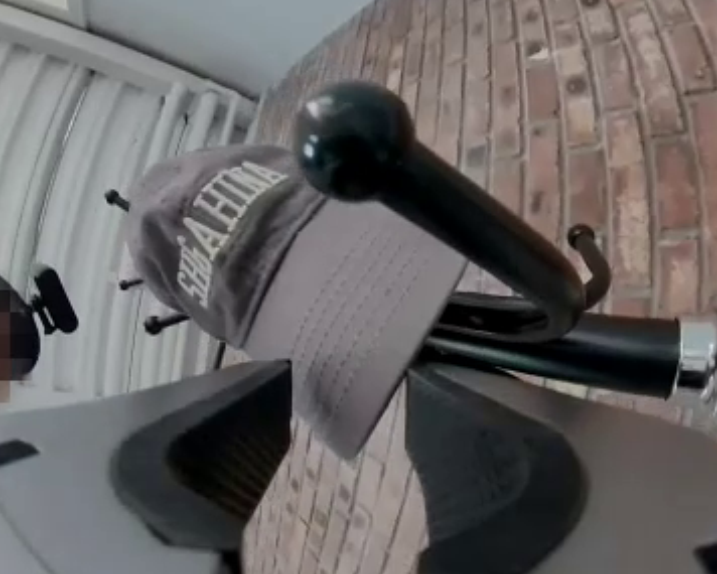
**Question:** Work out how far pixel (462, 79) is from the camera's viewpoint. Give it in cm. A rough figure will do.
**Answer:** Approximately 49 cm

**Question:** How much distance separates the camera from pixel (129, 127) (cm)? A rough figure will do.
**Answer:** Approximately 128 cm

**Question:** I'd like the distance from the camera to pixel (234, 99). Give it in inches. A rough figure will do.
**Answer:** Approximately 50 in

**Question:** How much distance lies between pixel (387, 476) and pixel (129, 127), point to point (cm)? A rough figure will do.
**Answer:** Approximately 191 cm

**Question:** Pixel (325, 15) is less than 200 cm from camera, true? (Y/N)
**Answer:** Y

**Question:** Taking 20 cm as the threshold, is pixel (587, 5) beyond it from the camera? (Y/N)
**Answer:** Y

